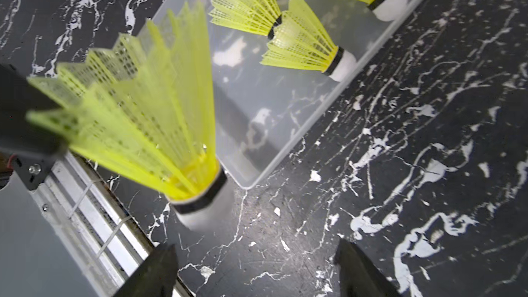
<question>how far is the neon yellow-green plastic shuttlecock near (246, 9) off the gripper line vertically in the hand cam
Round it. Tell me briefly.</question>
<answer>Around 6 centimeters up, I think.</answer>
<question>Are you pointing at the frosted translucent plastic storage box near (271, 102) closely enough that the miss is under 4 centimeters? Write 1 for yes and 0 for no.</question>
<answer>1</answer>
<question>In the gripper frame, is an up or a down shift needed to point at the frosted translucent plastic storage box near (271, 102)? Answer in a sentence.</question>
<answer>The gripper should go down.</answer>
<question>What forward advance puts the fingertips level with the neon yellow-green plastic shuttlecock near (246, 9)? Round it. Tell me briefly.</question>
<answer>About 17 centimeters.</answer>
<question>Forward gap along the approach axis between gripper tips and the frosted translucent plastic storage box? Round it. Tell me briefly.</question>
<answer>Looks like 17 centimeters.</answer>
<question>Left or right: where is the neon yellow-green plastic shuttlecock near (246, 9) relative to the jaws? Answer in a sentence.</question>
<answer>I'm going with left.</answer>
